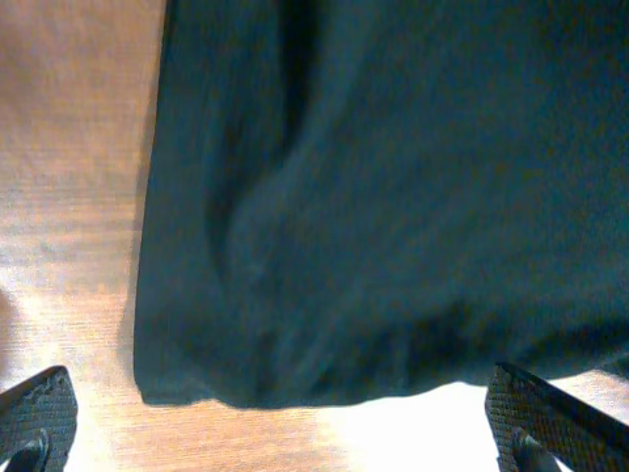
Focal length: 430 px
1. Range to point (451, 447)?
24.3 cm
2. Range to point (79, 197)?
14.4 cm
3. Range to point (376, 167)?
17.0 cm
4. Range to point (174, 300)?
16.7 cm
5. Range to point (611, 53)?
17.9 cm
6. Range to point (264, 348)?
18.5 cm
